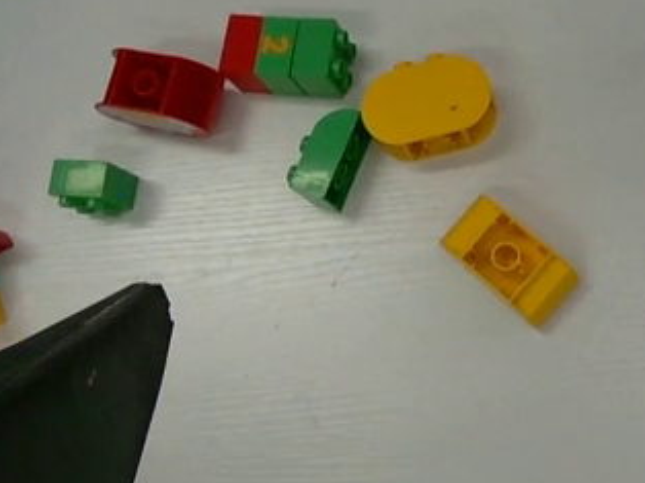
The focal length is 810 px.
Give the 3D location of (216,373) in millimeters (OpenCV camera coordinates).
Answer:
(-52, 65, 417)

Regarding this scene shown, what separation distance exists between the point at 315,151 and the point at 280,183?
0.137ft

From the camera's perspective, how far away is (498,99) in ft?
1.310

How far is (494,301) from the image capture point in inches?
15.08

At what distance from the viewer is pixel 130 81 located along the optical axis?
16.59 inches

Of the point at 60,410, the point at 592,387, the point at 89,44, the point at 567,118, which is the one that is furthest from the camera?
the point at 89,44

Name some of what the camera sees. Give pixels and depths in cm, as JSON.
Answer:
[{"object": "yellow brick", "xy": [508, 257], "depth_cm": 37.3}]

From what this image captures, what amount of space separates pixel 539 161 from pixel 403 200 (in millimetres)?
70

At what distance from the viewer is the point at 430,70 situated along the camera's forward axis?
380 mm

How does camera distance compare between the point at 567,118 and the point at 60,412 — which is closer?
the point at 60,412

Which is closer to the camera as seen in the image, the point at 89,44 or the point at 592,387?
the point at 592,387

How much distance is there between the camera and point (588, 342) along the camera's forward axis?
36.7 centimetres

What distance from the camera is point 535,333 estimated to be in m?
0.375

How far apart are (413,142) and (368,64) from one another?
2.58 inches

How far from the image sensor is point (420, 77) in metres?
0.381

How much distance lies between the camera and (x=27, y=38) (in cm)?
48.8

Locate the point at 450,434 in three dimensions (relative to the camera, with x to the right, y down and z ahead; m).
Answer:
(0.060, 0.090, 0.379)

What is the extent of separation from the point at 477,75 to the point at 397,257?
0.097 metres
